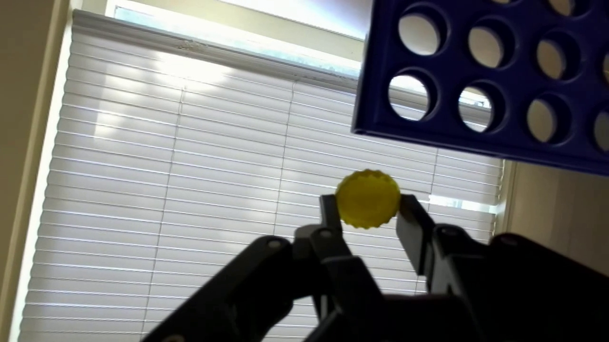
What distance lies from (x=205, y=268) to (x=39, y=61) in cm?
41.6

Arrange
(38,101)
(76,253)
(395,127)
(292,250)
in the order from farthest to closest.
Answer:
(76,253)
(38,101)
(395,127)
(292,250)

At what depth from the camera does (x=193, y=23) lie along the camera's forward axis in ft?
2.105

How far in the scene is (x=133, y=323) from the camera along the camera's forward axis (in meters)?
0.591

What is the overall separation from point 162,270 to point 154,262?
19 millimetres

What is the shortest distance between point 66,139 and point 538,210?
0.934m

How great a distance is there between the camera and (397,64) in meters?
0.168

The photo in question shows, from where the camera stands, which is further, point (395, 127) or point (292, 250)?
point (395, 127)

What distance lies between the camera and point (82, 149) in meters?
0.566

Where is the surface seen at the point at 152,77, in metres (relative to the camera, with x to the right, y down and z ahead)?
(-0.261, -0.163, 0.592)

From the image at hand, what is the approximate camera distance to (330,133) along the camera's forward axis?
0.676 metres

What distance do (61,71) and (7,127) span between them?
0.371 ft

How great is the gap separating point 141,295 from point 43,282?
14.7 centimetres

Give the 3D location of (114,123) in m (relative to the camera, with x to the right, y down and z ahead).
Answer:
(-0.318, -0.083, 0.578)

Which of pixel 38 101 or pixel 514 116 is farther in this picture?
pixel 38 101

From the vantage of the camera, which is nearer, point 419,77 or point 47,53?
point 419,77

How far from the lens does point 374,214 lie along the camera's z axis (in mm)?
153

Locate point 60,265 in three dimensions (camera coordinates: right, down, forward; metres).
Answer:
(-0.395, 0.147, 0.560)

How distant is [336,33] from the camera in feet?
2.261

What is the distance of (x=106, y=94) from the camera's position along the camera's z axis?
57.5 cm

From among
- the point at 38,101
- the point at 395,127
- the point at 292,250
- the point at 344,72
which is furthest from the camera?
the point at 344,72

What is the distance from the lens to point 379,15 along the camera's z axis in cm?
17.0

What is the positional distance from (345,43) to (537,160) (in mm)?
590
